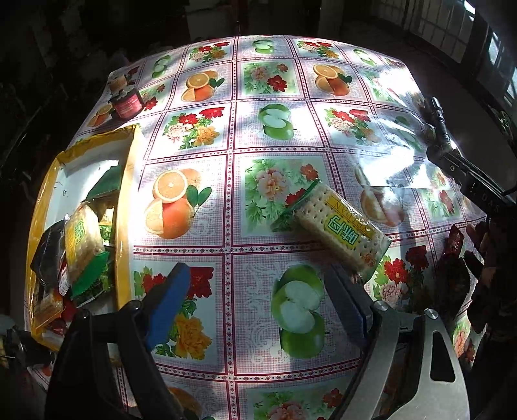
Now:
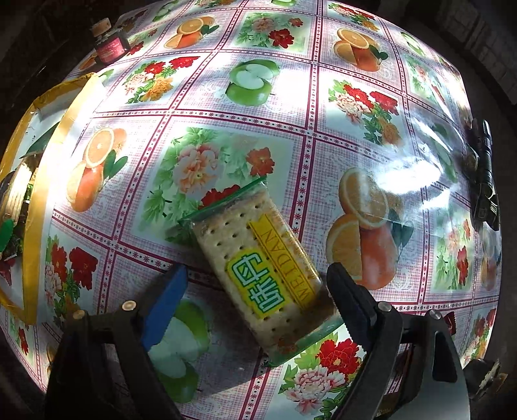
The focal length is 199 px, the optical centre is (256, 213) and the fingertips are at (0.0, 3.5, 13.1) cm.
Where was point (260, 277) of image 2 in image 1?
[343, 226]
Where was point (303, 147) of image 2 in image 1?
[328, 158]
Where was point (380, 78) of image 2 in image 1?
[352, 98]
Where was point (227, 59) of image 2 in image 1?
[248, 107]
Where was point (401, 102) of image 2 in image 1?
[370, 111]
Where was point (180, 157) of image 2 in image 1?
[258, 179]
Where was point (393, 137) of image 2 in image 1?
[372, 137]
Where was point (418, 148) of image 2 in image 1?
[390, 139]
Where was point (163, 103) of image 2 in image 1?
[220, 146]
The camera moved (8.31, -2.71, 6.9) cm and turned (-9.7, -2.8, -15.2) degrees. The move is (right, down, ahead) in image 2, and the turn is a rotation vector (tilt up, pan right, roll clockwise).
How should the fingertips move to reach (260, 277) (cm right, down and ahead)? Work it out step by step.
In image 1: (343, 226)
Lens distortion: too large to triangulate
Estimated depth ≈ 9.8 cm
Right of the camera = (x - centre x) · depth / focal length = (260 - 256) · 9.8 / 199 = 0.2 cm
Down from the camera = (y - centre y) · depth / focal length = (277 - 213) · 9.8 / 199 = 3.2 cm
From the fingertips = (right, down, depth) - fingertips = (0.2, 3.2, 9.8) - (0.0, 3.5, 13.1) = (0.2, -0.3, -3.3) cm
Between the fingers? maybe
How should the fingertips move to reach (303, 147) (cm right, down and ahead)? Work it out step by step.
In image 1: (328, 158)
Lens distortion: too large to triangulate
Estimated depth ≈ 14.2 cm
Right of the camera ≈ 3.5 cm
Down from the camera ≈ -5.0 cm
From the fingertips = (right, down, depth) - fingertips = (3.5, -5.0, 14.2) - (0.0, 3.5, 13.1) = (3.5, -8.5, 1.1) cm
Between the fingers? no
